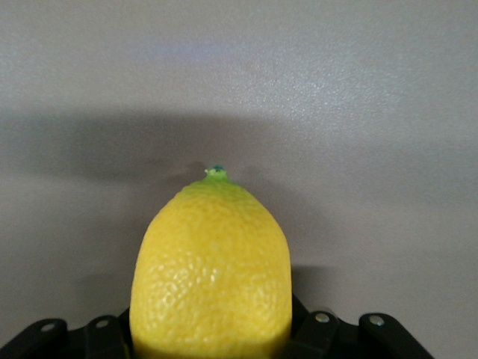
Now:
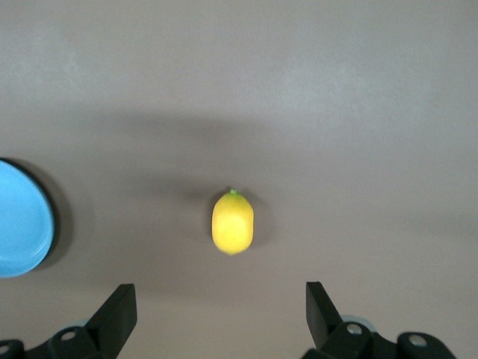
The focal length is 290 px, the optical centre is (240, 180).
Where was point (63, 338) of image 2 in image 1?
on the gripper
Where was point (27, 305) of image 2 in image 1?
out of view
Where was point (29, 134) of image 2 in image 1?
out of view
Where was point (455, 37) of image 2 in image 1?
out of view
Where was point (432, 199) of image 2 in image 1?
out of view
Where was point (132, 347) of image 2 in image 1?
out of view
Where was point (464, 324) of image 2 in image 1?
out of view
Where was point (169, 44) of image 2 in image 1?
out of view
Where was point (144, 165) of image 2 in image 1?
out of view
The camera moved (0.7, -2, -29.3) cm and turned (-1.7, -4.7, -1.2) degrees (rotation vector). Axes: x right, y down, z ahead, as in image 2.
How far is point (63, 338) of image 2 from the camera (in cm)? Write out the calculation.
In image 1: it moves with the camera, so can't triangulate
Estimated depth ≈ 10.0 cm
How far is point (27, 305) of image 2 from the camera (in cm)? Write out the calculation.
In image 1: out of view, so can't triangulate
Estimated depth ≈ 51.7 cm
